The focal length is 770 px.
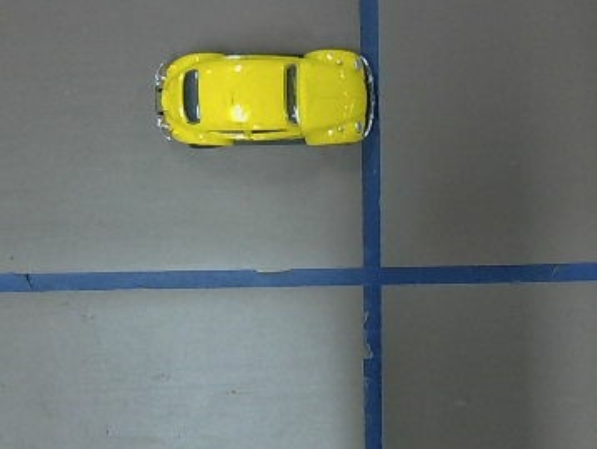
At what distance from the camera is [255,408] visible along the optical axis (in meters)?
0.437

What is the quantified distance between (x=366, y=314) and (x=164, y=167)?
5.39 inches

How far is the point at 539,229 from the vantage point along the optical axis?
419mm

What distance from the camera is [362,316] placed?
16.89 inches

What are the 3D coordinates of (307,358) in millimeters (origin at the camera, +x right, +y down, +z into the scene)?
(5, 75, 433)

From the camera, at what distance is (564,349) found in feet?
1.388

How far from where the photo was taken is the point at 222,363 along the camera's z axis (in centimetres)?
43.6

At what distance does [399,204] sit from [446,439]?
0.451 ft

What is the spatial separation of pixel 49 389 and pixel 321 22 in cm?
25.3

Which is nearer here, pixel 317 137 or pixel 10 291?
pixel 317 137

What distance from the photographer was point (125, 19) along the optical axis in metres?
0.425

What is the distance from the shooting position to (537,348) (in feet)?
1.391

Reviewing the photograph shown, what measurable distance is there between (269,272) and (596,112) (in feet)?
0.648

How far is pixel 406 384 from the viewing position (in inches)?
16.95

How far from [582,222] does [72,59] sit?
0.948 feet

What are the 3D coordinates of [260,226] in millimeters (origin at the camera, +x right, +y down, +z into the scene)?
(-20, 1, 429)

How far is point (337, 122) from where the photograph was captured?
1.308 feet

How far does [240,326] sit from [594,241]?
0.202m

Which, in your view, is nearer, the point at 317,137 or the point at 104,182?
the point at 317,137

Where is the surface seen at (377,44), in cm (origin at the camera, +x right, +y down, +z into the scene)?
(4.2, -9.6, 41.8)
